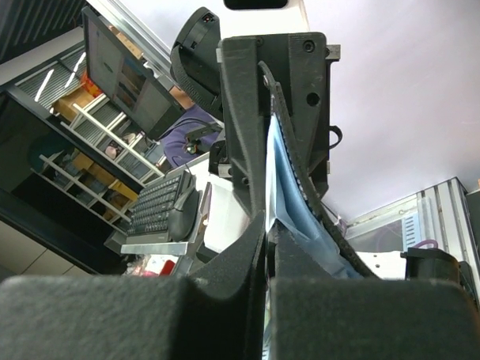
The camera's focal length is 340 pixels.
distance left right from fingers to the smooth blue-grey credit card seen at (284,194)? Reply in plain English.
=> 0.005 meters right to line up with the smooth blue-grey credit card seen at (284,194).
